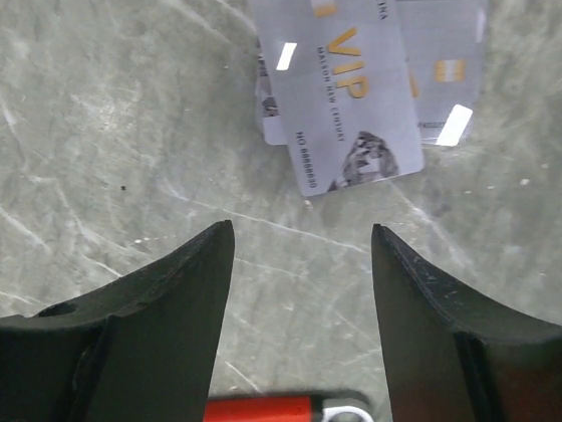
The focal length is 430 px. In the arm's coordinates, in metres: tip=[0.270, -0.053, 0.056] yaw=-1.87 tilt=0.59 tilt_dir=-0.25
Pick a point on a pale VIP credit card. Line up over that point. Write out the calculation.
Pale VIP credit card: pixel (325, 12)
Where the gripper would land: (309, 195)
Gap right in the picture ≈ 0.006 m
Gap up in the picture ≈ 0.075 m
Picture right, in the arm's axes = (cos(yaw), sin(yaw)) = (cos(-1.87), sin(-1.87)) = (-0.295, -0.956)
Picture up, in the arm's axes = (-sin(yaw), cos(yaw)) = (0.956, -0.295)
Move = gap right × picture right + gap up × picture up = 0.006 × (-0.295, -0.956) + 0.075 × (0.956, -0.295) = (0.070, -0.028) m
New position = tip + move = (0.270, -0.053) + (0.070, -0.028) = (0.340, -0.081) m
Distance to move = √(0.070² + (-0.028)²) = 0.075 m
Lined up already (within 0.02 m)? 0.075 ≥ 0.02, so no
